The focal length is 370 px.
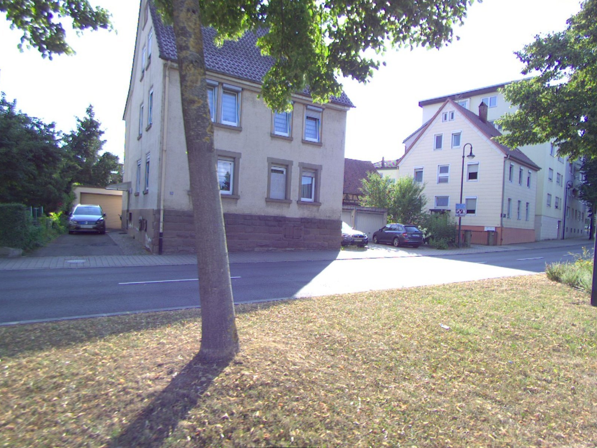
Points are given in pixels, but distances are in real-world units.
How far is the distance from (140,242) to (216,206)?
14.1 metres

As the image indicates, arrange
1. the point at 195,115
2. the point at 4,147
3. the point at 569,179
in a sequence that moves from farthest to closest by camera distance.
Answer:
the point at 569,179 → the point at 4,147 → the point at 195,115

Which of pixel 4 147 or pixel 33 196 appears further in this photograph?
pixel 33 196

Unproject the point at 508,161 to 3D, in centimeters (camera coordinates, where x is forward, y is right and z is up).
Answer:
(3129, 1745, 504)

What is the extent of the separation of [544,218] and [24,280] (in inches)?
1841

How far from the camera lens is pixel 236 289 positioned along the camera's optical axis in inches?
303

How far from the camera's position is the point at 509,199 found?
3219 centimetres

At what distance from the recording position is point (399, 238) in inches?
931

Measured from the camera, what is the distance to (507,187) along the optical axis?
104 ft

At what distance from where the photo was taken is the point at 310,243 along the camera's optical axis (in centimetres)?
1823

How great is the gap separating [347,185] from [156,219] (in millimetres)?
31830

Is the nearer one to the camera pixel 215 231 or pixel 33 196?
pixel 215 231

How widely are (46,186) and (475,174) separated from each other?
38.2 m

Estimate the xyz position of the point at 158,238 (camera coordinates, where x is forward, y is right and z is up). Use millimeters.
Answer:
(14053, -5415, -538)

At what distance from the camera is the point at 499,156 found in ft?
99.1

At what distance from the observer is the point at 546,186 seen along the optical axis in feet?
133

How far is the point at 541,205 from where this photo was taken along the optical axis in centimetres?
3975

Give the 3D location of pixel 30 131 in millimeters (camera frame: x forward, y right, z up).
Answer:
(13312, -9943, 3273)

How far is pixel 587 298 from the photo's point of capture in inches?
285

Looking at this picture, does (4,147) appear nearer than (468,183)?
Yes

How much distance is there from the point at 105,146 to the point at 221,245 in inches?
1652

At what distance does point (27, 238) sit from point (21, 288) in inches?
280

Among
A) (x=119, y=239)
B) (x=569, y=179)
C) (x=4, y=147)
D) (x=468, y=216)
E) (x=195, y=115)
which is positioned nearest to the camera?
(x=195, y=115)
